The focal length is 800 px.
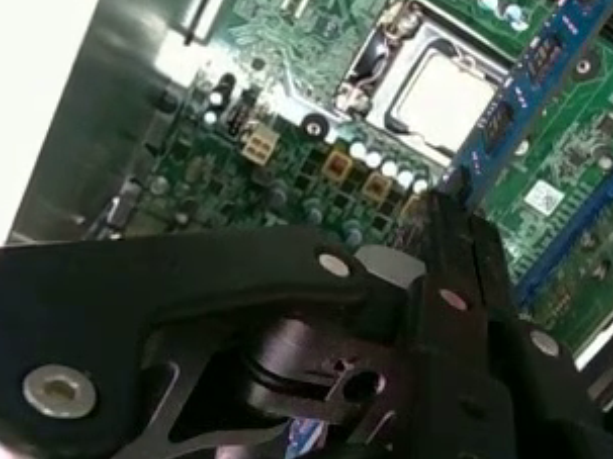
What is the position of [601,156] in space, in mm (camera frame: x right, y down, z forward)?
(117, -29, 311)

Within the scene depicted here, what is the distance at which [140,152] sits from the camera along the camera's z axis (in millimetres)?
343

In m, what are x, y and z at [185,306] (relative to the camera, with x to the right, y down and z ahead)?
(-0.014, 0.009, 0.096)

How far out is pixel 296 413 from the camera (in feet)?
0.383

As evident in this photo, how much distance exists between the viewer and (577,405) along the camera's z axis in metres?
0.113

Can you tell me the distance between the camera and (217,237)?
4.43 inches

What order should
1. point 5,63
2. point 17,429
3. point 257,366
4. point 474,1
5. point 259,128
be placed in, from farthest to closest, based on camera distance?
point 259,128
point 474,1
point 5,63
point 257,366
point 17,429

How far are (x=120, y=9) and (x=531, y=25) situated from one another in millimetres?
164

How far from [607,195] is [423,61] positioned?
0.291 feet

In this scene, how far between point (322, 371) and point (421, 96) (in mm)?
206

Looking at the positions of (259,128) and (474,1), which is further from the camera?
(259,128)

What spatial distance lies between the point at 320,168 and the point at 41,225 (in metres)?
0.133

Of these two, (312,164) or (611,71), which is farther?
(312,164)

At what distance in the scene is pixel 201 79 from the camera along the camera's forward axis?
32.4cm

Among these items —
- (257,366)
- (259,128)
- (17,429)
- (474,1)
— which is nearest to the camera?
(17,429)

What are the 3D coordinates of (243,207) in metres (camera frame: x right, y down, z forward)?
(-0.026, -0.009, 0.345)

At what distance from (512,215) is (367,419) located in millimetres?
236

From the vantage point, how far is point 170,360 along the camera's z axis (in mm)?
99

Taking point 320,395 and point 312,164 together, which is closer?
point 320,395

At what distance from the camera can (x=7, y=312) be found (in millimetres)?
83

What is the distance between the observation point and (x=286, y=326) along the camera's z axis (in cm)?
11.3

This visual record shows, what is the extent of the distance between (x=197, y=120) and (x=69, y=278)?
24.4cm

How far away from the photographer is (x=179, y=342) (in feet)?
0.323
